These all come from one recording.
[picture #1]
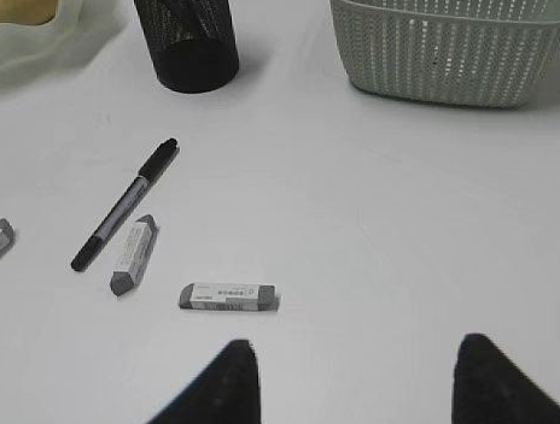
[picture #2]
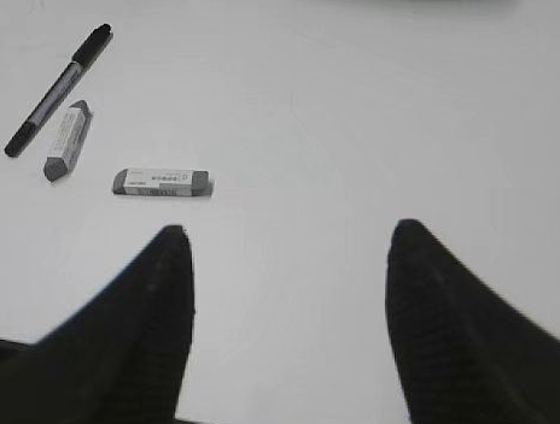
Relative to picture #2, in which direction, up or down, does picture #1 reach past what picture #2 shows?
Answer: Up.
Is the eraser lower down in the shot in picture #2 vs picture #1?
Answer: No.
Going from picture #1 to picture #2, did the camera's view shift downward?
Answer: Yes.
